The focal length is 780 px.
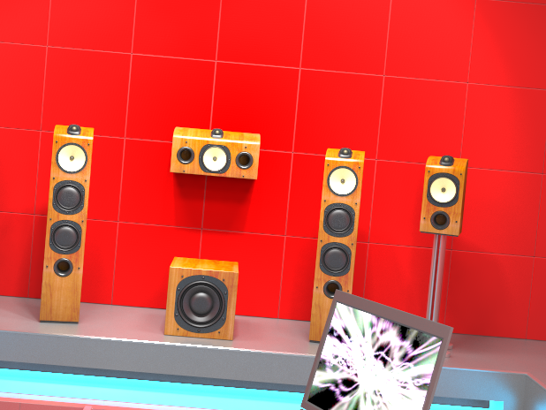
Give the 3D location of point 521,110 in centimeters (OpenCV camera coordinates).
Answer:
(148, -57, 471)

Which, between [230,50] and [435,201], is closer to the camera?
[435,201]

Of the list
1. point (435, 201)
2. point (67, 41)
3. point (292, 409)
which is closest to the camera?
point (292, 409)

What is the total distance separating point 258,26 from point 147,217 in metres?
1.31

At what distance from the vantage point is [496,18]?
15.3 feet

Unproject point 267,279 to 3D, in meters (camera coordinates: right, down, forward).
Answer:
(-0.04, 0.45, 4.71)

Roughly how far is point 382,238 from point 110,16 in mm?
2080

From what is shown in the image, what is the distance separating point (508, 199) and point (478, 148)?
0.36 m

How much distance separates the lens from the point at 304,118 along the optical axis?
15.2ft

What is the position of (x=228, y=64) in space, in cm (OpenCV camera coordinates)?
(-26, -83, 459)

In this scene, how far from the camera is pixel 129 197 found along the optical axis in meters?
4.62

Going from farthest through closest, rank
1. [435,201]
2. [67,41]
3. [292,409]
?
[67,41] > [435,201] > [292,409]

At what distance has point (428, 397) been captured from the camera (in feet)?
4.68

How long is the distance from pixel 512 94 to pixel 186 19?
1984mm

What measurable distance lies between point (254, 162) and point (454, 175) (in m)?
1.09

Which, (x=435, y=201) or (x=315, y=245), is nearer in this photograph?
(x=435, y=201)

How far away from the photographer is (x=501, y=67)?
469cm

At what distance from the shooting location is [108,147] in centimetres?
460

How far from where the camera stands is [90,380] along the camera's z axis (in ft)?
13.2

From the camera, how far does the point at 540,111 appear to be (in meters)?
4.72

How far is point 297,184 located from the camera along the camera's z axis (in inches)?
184

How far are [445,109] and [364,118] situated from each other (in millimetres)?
487

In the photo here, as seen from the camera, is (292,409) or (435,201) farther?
(435,201)
